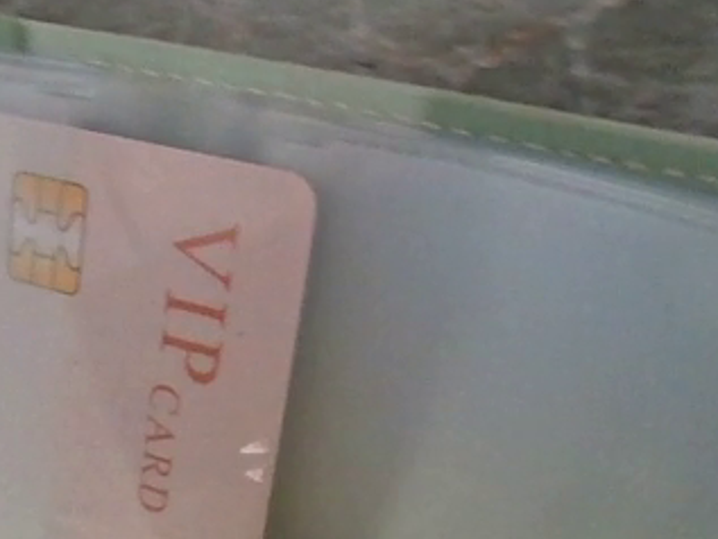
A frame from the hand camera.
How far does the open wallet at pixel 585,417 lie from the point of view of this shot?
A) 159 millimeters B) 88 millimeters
B) 88 millimeters
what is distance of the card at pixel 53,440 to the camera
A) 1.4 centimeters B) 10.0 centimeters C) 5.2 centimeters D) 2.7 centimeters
B) 10.0 centimeters
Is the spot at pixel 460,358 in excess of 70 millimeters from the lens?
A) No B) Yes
B) Yes
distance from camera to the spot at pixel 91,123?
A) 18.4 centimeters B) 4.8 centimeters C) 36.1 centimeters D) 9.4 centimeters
D) 9.4 centimeters
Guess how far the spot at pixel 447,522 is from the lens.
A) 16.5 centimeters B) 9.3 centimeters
B) 9.3 centimeters
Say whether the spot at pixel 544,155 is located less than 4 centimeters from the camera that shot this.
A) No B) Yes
A) No
